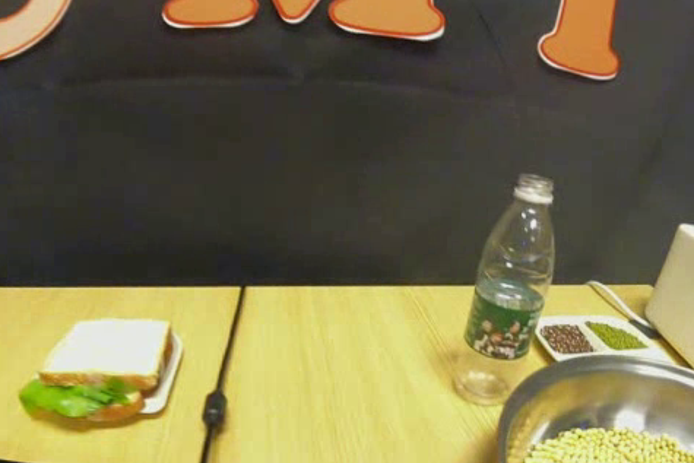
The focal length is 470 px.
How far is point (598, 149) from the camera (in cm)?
59.7
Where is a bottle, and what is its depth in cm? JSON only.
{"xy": [520, 247], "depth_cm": 35.7}
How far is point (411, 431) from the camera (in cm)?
37.5
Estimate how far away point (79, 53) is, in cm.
39.7
